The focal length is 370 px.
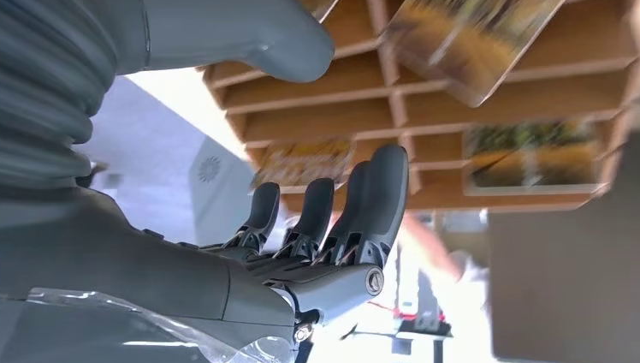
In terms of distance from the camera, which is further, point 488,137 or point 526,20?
point 488,137

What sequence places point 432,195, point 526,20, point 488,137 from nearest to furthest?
point 526,20, point 488,137, point 432,195

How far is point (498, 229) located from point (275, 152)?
227mm

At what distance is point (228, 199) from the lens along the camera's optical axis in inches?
47.54

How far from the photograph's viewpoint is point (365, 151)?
22.3cm

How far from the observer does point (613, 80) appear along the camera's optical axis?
161 millimetres

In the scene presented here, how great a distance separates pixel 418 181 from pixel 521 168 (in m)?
0.072

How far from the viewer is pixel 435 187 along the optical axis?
0.227 meters

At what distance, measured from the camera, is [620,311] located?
24.6 cm

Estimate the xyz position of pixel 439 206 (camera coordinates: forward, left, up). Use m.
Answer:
(0.223, -0.073, -0.016)

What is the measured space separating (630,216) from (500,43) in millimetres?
260

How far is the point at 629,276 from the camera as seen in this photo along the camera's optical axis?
260 mm

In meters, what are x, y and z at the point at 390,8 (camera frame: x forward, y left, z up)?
(0.163, -0.031, 0.076)

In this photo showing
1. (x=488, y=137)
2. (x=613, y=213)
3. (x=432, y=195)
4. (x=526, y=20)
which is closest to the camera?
(x=526, y=20)

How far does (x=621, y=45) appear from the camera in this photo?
0.145m

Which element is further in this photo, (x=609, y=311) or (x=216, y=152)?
(x=216, y=152)

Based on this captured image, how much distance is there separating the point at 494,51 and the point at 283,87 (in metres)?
0.112

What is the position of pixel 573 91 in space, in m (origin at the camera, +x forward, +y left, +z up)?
(0.166, -0.118, 0.042)

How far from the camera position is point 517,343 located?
0.835 feet

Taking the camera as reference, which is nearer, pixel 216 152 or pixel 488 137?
pixel 488 137

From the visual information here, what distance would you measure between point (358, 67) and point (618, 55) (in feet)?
0.367

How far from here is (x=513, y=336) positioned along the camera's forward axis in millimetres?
259

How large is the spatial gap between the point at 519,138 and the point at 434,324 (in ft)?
10.981
